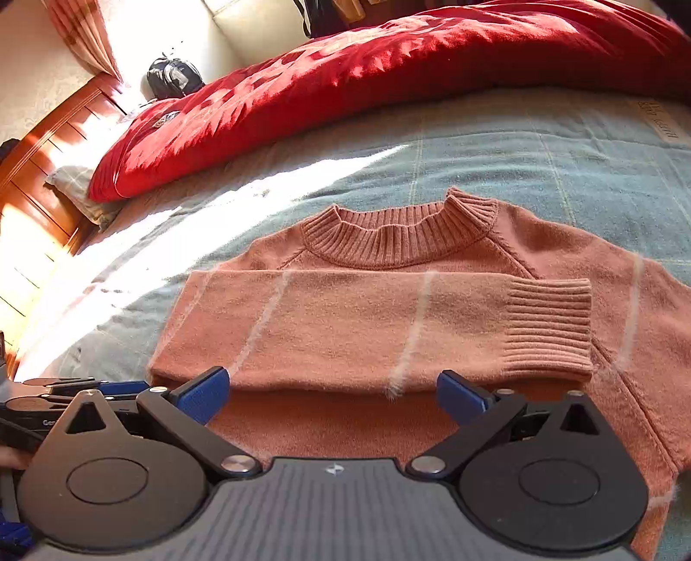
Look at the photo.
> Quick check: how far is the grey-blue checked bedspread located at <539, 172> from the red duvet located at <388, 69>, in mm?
292 mm
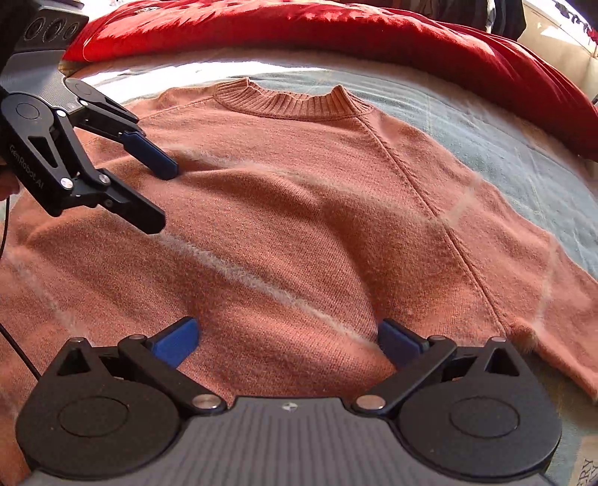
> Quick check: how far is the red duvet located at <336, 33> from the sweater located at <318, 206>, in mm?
471 mm
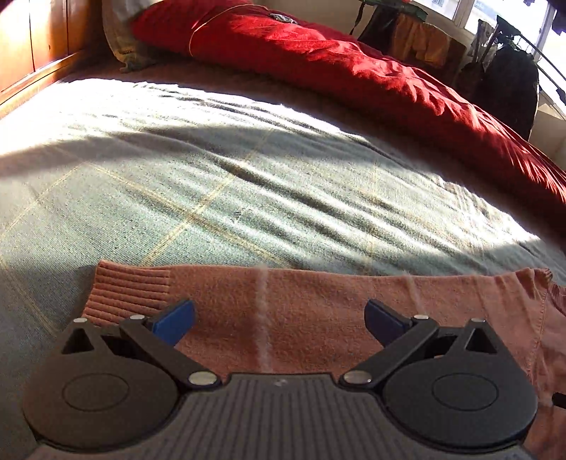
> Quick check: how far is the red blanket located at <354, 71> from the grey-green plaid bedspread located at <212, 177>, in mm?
381 mm
